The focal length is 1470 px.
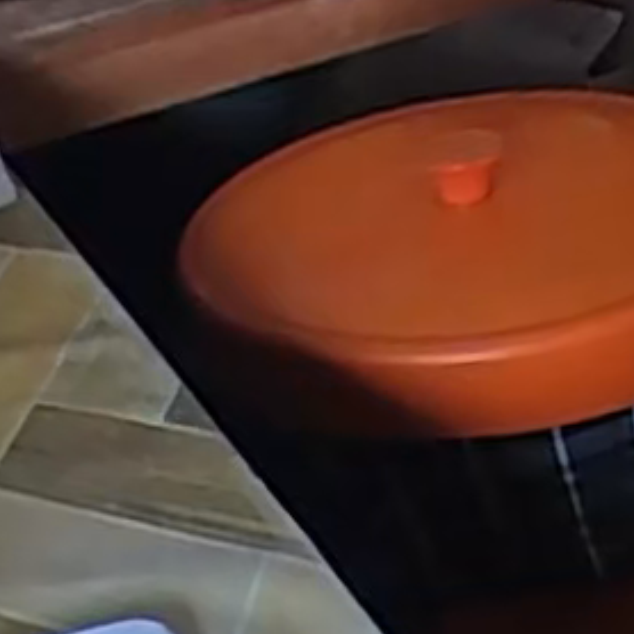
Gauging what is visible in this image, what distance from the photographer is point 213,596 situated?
455mm

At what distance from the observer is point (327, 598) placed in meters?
0.452

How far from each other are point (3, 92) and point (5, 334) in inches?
13.26

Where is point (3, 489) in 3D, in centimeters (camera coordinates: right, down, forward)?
(-11.1, 6.1, 51.4)

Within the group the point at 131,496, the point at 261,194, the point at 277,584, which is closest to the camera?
the point at 277,584

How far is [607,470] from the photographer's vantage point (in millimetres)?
727

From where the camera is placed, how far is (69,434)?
0.539 m

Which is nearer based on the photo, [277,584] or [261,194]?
[277,584]

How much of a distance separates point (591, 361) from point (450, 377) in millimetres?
69

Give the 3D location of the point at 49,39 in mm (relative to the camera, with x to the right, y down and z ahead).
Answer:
(-169, -175, 927)

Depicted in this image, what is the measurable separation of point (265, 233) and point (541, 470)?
26.4 centimetres

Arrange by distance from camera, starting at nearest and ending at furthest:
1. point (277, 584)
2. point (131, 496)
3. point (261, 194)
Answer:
1. point (277, 584)
2. point (131, 496)
3. point (261, 194)

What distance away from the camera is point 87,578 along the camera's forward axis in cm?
46.8

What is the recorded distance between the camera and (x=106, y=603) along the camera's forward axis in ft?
1.494

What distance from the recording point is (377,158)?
3.059ft

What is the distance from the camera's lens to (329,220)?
2.990 feet

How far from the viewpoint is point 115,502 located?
19.86 inches

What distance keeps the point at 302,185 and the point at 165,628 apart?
51.7 centimetres

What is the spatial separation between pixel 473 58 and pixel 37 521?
2.808ft

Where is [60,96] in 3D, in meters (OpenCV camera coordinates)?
(-0.162, -0.139, 0.928)

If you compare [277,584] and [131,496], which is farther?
[131,496]

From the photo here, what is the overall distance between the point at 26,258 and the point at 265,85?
39.3cm
